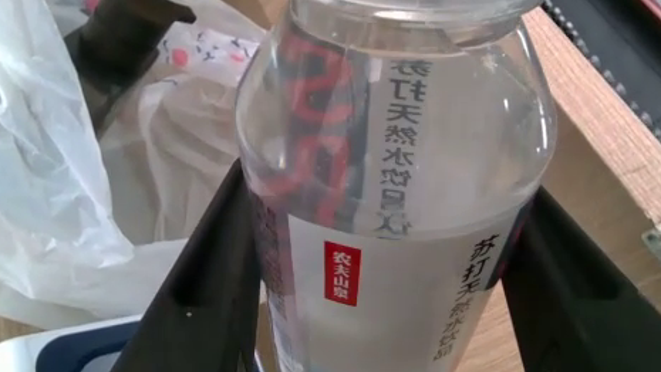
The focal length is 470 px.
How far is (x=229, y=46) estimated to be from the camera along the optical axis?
35.2 cm

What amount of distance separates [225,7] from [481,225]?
0.318 metres

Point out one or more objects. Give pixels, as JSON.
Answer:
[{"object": "water bottle", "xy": [398, 216]}]

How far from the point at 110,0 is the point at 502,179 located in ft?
0.661

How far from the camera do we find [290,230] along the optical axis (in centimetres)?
8.6

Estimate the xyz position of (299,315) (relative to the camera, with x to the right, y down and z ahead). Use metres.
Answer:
(-0.007, 0.029, 0.105)

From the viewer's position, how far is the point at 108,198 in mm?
186

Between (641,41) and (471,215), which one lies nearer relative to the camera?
(471,215)

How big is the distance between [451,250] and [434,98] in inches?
1.08

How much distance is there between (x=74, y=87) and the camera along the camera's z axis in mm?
174

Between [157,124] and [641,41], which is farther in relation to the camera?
[641,41]

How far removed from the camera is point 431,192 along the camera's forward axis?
7.6 cm

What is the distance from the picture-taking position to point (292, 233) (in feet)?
0.284

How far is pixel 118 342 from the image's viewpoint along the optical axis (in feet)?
0.606

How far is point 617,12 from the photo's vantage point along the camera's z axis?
1.977 meters

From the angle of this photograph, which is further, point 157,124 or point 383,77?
point 157,124

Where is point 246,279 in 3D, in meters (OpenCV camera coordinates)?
(-0.017, 0.018, 0.091)

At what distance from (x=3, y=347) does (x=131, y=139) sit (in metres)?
0.180
